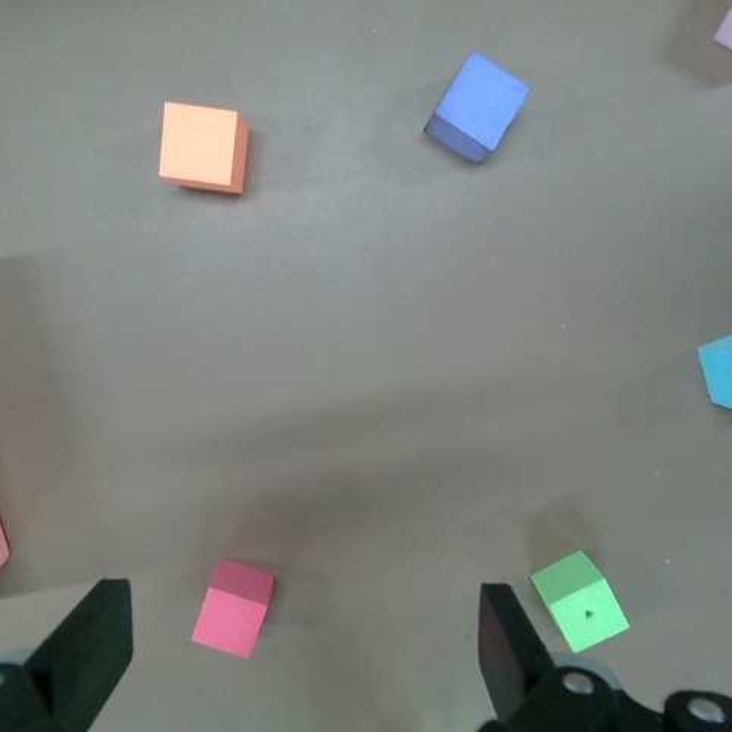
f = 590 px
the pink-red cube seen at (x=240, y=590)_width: 0.058 m
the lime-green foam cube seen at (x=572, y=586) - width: 0.063 m
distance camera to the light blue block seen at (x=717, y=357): 0.562 m
